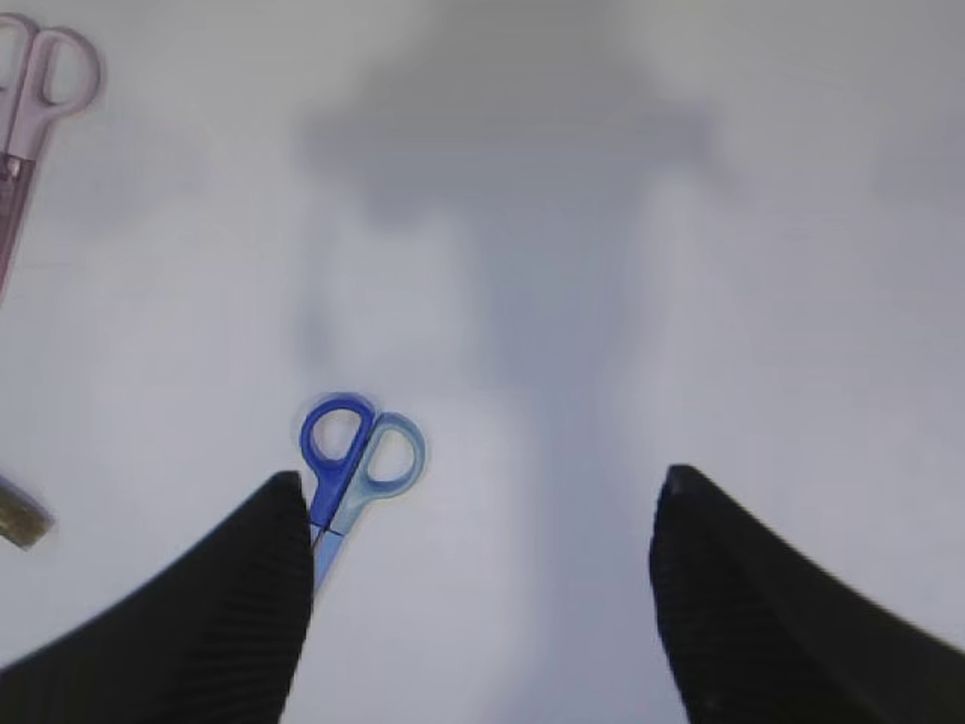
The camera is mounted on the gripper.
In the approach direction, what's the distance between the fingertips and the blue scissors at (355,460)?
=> 16.6cm
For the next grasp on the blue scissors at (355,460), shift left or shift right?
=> Left
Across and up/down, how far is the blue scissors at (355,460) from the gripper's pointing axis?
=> Left by 5.0cm, down by 10.7cm
